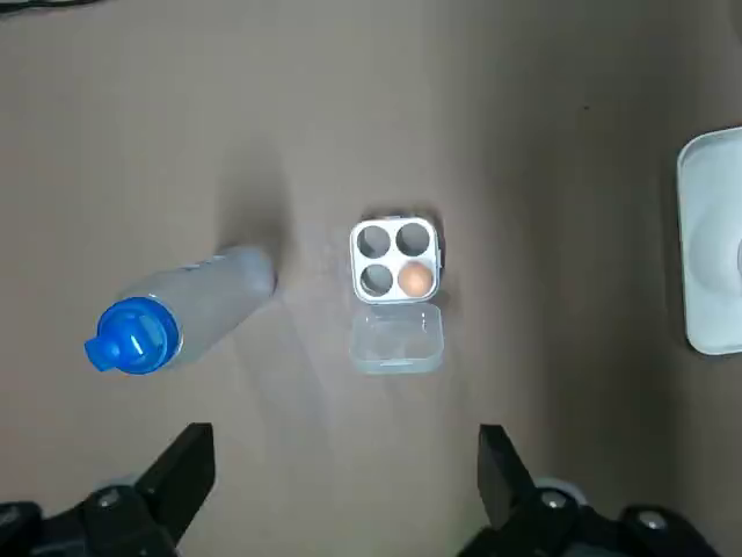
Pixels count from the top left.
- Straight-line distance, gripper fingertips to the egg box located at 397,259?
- 40.0 cm in a straight line.
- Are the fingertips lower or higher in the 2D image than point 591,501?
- The fingertips are higher in the 2D image.
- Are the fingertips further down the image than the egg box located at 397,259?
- Yes.
